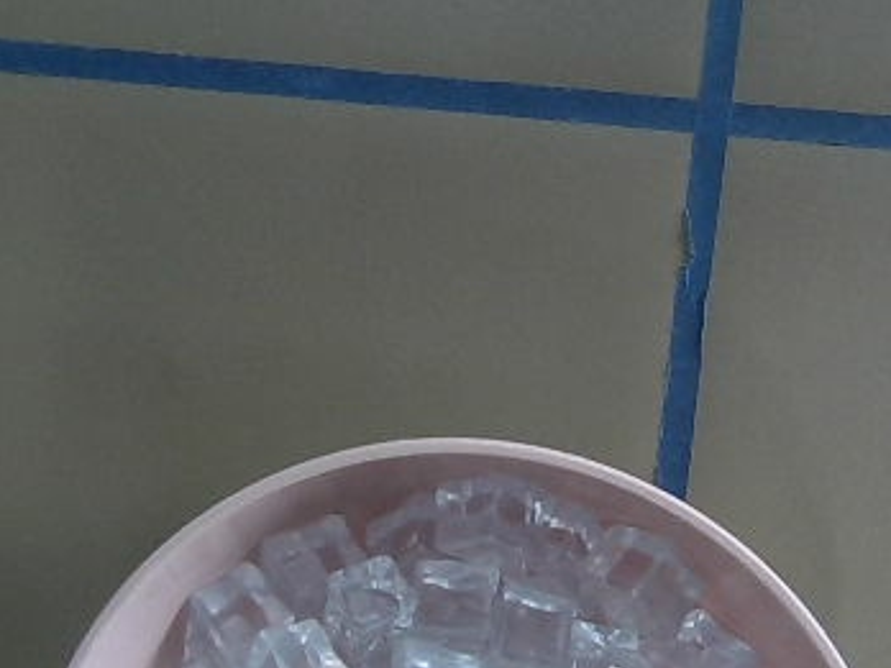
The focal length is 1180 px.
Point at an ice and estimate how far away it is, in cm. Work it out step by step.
Pixel: (298, 559)
Endpoints: (274, 587), (355, 542)
Span in pixels = √((355 − 274)² + (587 − 542)²) = 93 px
True span ≈ 2.4 cm
Depth = focal length × true span ÷ span in pixels = 1180 × 2.4 ÷ 93 = 30.5 cm
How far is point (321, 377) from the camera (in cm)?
36.7
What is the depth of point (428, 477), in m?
0.306
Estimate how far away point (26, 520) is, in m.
0.375
